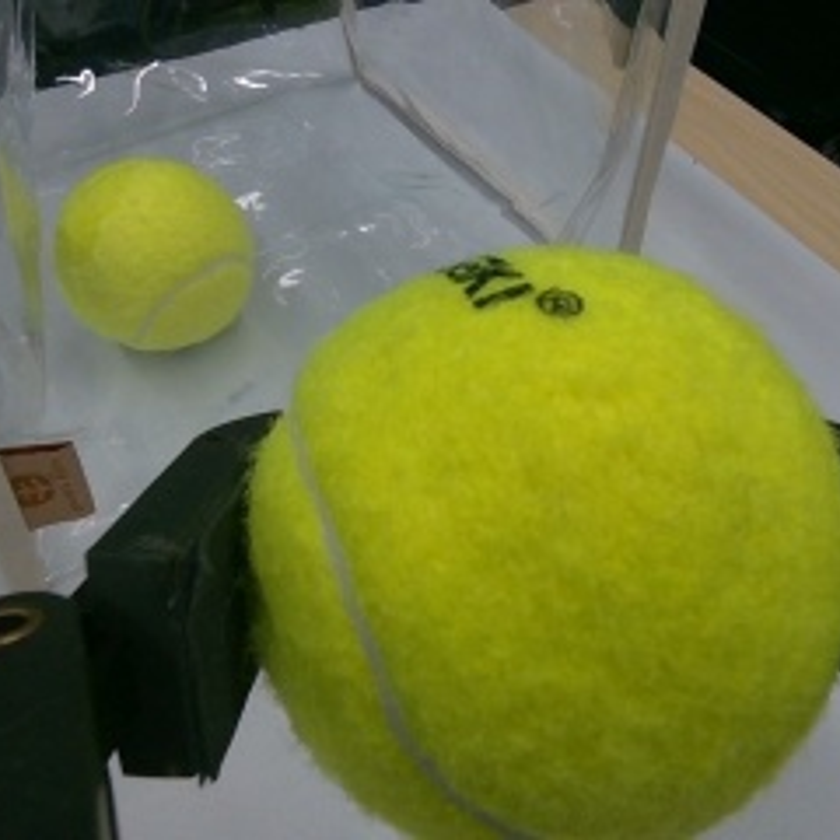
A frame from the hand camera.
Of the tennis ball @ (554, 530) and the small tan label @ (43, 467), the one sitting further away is the small tan label.
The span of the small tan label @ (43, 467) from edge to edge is 2cm.
